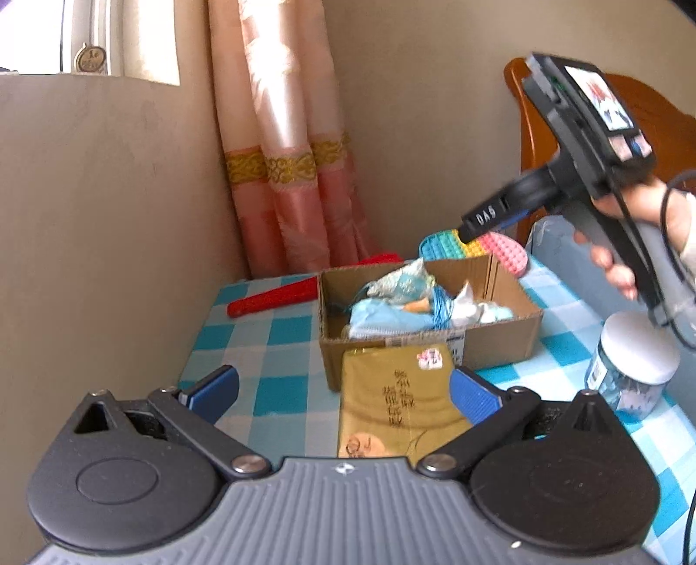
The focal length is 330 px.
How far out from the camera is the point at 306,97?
528mm

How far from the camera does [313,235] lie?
1.928ft

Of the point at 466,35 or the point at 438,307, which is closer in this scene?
the point at 438,307

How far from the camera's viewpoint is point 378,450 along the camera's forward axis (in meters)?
0.192

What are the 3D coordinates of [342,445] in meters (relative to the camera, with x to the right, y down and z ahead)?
(-0.001, 0.101, 0.199)

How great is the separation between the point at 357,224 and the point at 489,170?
56.8 cm

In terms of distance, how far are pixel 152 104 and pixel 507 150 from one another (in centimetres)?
118.8

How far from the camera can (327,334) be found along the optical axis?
0.316 m

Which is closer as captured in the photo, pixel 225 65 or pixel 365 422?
pixel 365 422

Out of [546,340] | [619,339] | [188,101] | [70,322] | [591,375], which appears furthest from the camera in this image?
[188,101]

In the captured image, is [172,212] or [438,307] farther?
[172,212]

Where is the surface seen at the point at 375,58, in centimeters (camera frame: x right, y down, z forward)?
(10.6, -79.4, 88.4)

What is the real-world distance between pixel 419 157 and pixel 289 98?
73.9 centimetres

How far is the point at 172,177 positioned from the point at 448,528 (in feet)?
1.538

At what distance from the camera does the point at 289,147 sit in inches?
19.47

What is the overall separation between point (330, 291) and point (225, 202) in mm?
344

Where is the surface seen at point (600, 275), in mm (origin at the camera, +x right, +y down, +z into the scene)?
(697, -49, 678)

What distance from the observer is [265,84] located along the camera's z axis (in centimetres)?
44.4

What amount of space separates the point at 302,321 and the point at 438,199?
0.921 meters

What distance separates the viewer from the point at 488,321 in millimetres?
285

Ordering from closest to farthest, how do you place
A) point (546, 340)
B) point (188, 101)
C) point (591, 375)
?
point (591, 375), point (546, 340), point (188, 101)

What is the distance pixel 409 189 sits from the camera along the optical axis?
1135mm

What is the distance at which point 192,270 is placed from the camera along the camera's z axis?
0.435m
